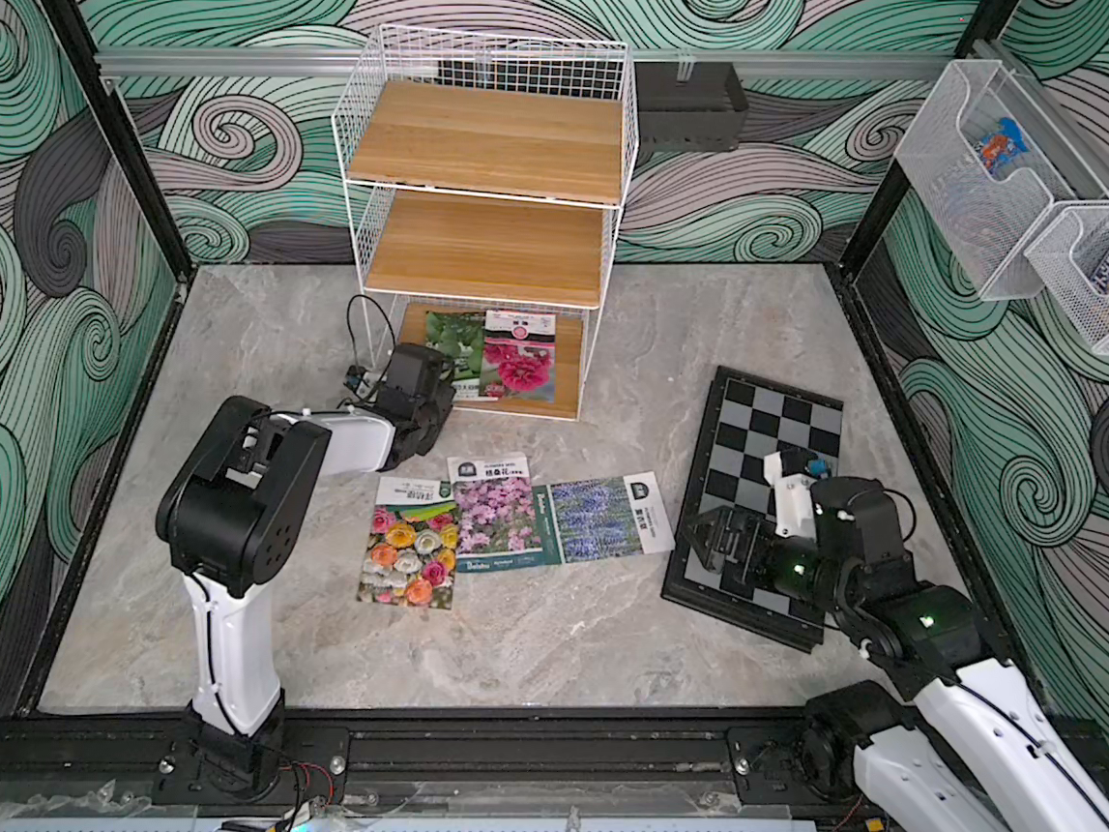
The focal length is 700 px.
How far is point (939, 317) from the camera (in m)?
1.051
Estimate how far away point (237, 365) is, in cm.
110.7
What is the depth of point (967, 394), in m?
0.988
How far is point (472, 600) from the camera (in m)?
0.874
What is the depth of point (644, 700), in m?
0.798
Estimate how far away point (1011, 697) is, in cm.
49.9
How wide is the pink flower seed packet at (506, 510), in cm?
13.5
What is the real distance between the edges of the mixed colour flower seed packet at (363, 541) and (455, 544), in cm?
11.8
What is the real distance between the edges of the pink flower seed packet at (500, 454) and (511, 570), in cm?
15.9
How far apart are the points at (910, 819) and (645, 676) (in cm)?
28.2
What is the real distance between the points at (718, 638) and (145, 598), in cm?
70.1
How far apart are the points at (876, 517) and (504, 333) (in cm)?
62.3
